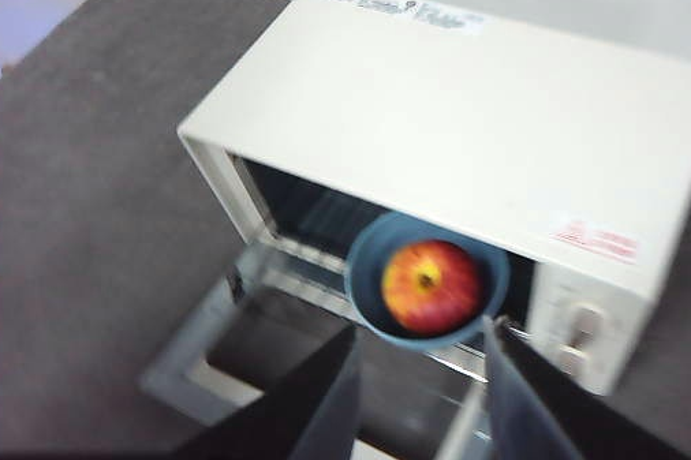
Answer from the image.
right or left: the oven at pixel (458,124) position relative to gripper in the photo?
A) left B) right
B
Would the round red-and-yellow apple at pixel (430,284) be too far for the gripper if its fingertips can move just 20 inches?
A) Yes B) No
B
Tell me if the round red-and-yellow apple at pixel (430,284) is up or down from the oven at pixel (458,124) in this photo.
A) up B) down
B
